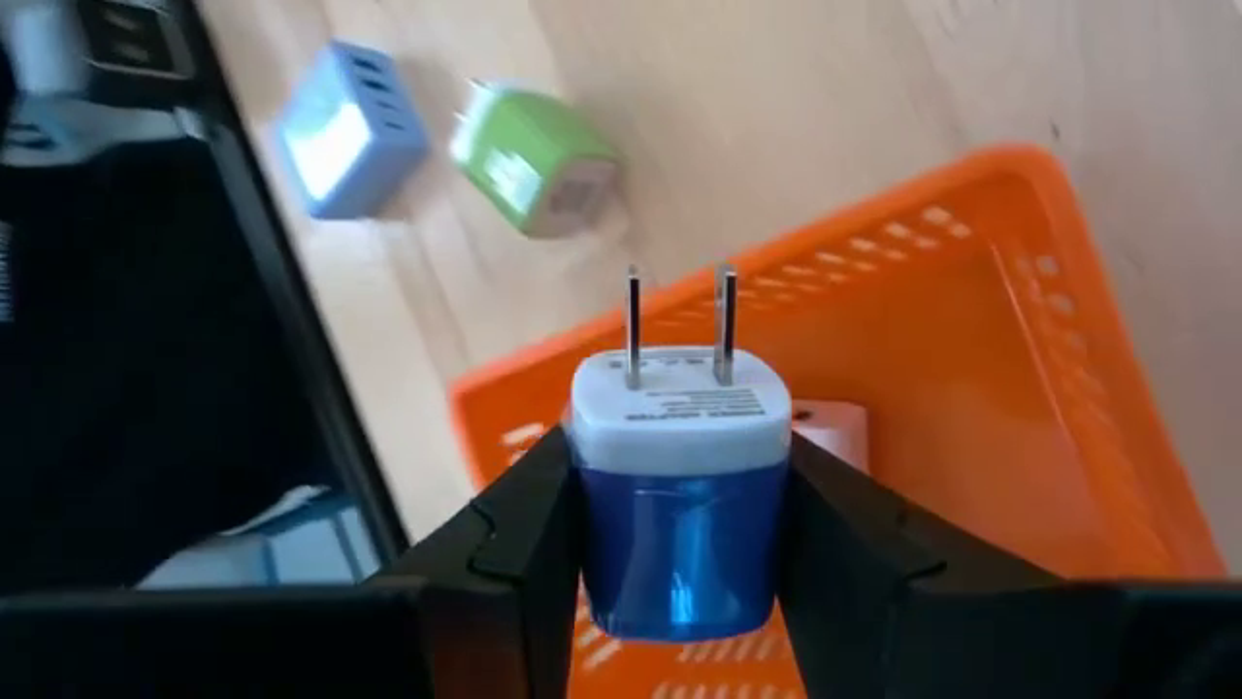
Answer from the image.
A helper must lay a rope straight from the camera to one object. Which requires the longest rope, the blue plug adapter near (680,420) or the blue-and-white plug block near (352,134)?
The blue-and-white plug block
Suppose a radar at the camera lens pinged once. Would the echo off the blue-and-white plug block near (352,134) arrive before the echo off the blue plug adapter?
No
If this photo were flipped left to right, which half would the blue-and-white plug block near (352,134) appear in, left or right?
Right
If the photo were read like a map with north at the top, which of the blue plug adapter or the blue-and-white plug block near (352,134) would be further north?
The blue-and-white plug block
To help a person at the camera spot the blue-and-white plug block near (352,134), should I tell them it's left or right of the blue plug adapter?
Left
